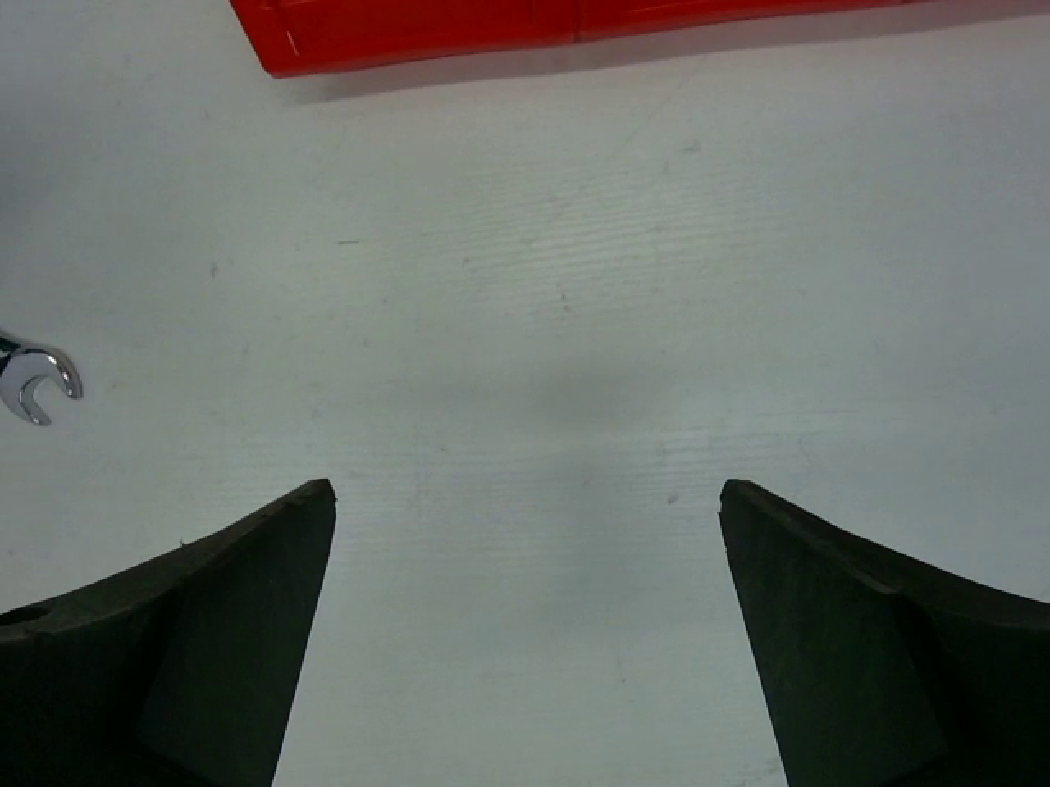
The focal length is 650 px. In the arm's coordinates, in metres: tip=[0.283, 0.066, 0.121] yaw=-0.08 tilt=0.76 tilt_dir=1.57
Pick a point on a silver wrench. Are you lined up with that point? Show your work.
Silver wrench: pixel (27, 364)
Where the gripper would land if it went straight down: (551, 425)
Error right in the image ≈ -0.239 m
Error up in the image ≈ 0.028 m
Image right, in the arm's axes = (cos(yaw), sin(yaw)) = (cos(-0.08), sin(-0.08)) = (0.997, -0.080)
Image up, in the arm's axes = (-sin(yaw), cos(yaw)) = (0.080, 0.997)
Move = error right * image right + error up * image up = -0.239 * (0.997, -0.080) + 0.028 * (0.080, 0.997) = (-0.236, 0.047) m
Target = tip + move = (0.283, 0.066) + (-0.236, 0.047) = (0.047, 0.113) m
Length of the move = sqrt((-0.236)^2 + 0.047^2) = 0.241 m
Lined up (within 0.02 m)? 0.241 >= 0.02, so no
